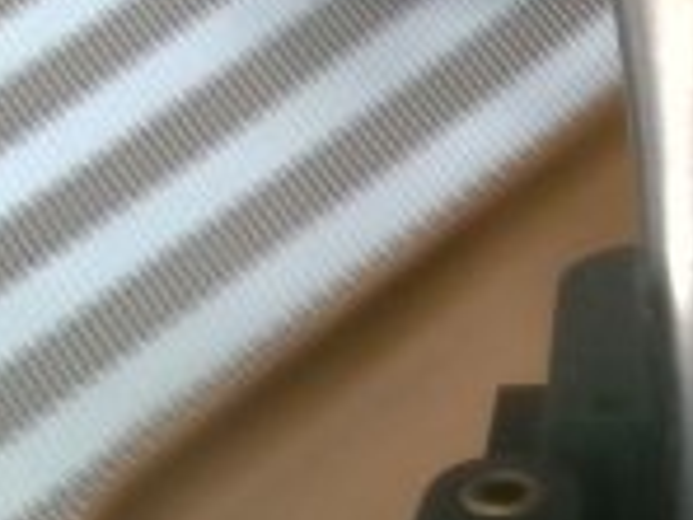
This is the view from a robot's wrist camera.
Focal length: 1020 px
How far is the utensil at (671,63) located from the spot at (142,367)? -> 11.4 cm.
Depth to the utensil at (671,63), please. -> 9.1 cm.
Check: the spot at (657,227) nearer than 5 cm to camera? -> No.
